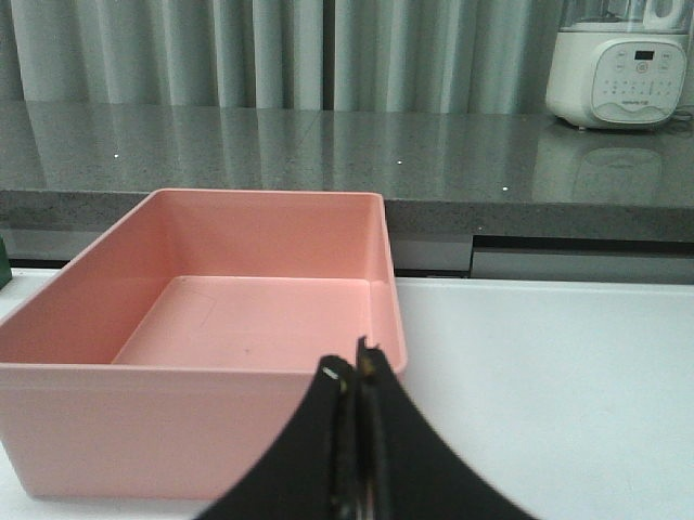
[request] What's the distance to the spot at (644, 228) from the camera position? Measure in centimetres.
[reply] 57.2 centimetres
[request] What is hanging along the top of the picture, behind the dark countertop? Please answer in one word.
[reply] Curtain
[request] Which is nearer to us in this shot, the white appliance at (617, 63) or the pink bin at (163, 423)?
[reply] the pink bin
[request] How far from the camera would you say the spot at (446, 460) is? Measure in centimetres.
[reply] 7.3 centimetres
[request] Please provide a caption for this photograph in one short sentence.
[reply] A gripper is positioned in front of an empty pink bin on a white table.
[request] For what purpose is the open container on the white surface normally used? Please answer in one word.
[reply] Storage
